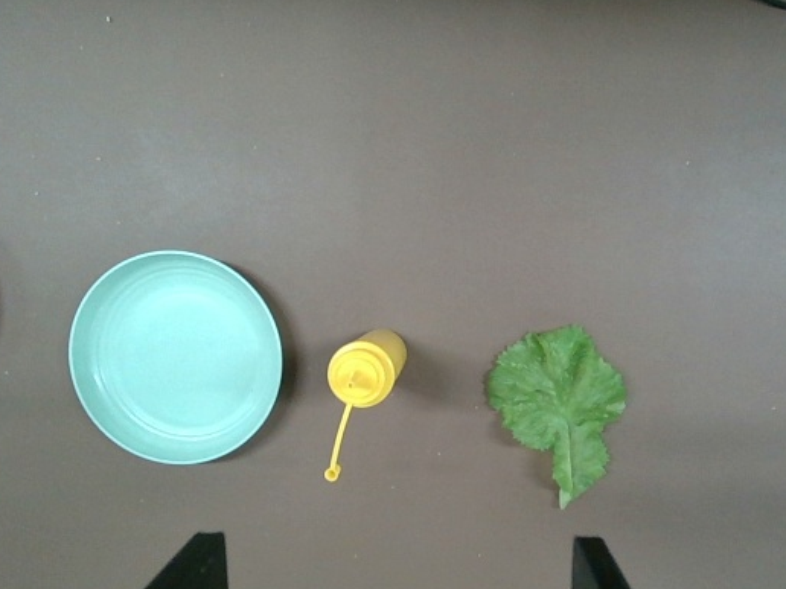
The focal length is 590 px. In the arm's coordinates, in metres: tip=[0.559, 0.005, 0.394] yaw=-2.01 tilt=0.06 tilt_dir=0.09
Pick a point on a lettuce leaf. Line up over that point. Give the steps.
Lettuce leaf: at (553, 390)
Where the gripper would land: (440, 370)
Gap right in the image ≈ 0.105 m
Gap up in the image ≈ -0.018 m
Image right, in the arm's axes = (cos(yaw), sin(yaw)) = (cos(-2.01), sin(-2.01)) = (-0.425, -0.905)
Image up, in the arm's axes = (-sin(yaw), cos(yaw)) = (0.905, -0.425)
Move = gap right · image right + gap up · image up = 0.105 · (-0.425, -0.905) + (-0.018) · (0.905, -0.425) = (-0.061, -0.087) m
New position = tip + move = (0.559, 0.005) + (-0.061, -0.087) = (0.498, -0.082) m
Distance to move = √((-0.061)² + (-0.087)²) = 0.106 m
Lined up to begin with (within 0.02 m)? 0.106 ≥ 0.02, so no
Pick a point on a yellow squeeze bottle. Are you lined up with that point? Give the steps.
Yellow squeeze bottle: at (367, 364)
Where the gripper would land: (440, 370)
Gap right in the image ≈ -0.047 m
Gap up in the image ≈ 0.024 m
Image right, in the arm's axes = (cos(yaw), sin(yaw)) = (cos(-2.01), sin(-2.01)) = (-0.425, -0.905)
Image up, in the arm's axes = (-sin(yaw), cos(yaw)) = (0.905, -0.425)
Move = gap right · image right + gap up · image up = -0.047 · (-0.425, -0.905) + 0.024 · (0.905, -0.425) = (0.042, 0.032) m
New position = tip + move = (0.559, 0.005) + (0.042, 0.032) = (0.601, 0.037) m
Distance to move = √(0.042² + 0.032²) = 0.053 m
Lined up (within 0.02 m)? 0.053 ≥ 0.02, so no
